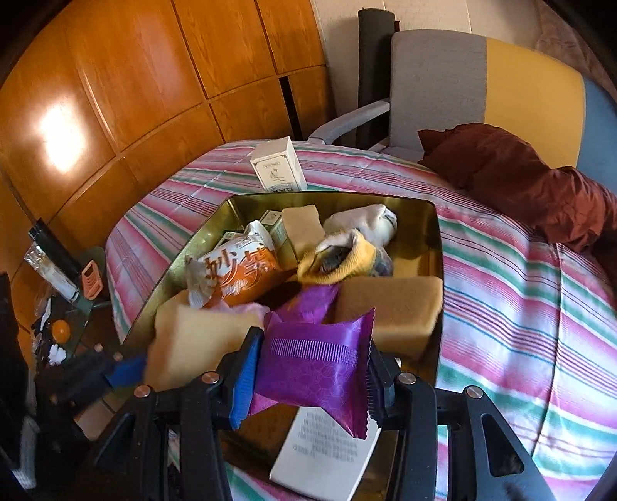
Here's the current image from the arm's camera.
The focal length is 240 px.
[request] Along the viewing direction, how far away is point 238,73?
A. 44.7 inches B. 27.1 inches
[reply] B
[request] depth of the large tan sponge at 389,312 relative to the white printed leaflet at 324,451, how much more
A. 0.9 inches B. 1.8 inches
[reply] B
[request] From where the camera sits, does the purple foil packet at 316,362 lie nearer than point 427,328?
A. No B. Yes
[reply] B
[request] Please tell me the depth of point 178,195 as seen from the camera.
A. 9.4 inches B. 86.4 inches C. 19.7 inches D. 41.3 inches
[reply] C
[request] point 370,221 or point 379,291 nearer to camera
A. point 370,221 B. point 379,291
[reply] B
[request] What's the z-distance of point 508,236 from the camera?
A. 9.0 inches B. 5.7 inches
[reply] A
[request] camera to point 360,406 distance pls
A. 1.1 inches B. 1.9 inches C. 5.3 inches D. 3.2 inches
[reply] D
